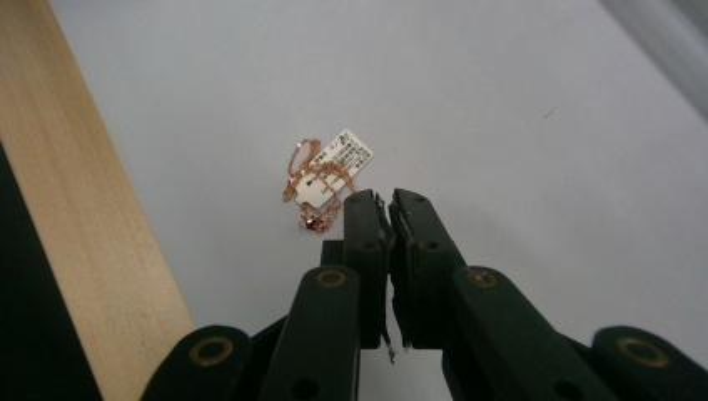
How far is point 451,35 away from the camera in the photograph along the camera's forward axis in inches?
5.68

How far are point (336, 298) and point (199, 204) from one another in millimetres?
93

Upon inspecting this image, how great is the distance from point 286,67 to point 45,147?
119 millimetres

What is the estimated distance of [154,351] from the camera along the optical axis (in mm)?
148

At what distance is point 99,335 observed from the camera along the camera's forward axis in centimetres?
15.0

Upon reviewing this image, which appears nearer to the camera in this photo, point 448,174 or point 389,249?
point 389,249

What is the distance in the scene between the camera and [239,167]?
140mm

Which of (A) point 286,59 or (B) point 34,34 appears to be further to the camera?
(B) point 34,34

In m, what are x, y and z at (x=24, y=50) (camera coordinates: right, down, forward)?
(-0.158, -0.072, 0.174)

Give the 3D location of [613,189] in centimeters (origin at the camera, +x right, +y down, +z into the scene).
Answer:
(9.4, -0.4, 13.0)

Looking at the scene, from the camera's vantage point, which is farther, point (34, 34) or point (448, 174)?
point (34, 34)

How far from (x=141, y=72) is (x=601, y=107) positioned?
183mm

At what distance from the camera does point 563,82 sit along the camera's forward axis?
0.138m

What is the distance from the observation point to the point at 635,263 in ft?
0.413

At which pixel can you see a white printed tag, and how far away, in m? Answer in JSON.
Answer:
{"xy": [338, 159], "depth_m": 0.137}

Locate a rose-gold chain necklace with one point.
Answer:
[316,223]

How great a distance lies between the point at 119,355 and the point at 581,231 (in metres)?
0.187

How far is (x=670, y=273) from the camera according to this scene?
0.409 ft

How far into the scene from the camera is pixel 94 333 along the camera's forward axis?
0.150 m
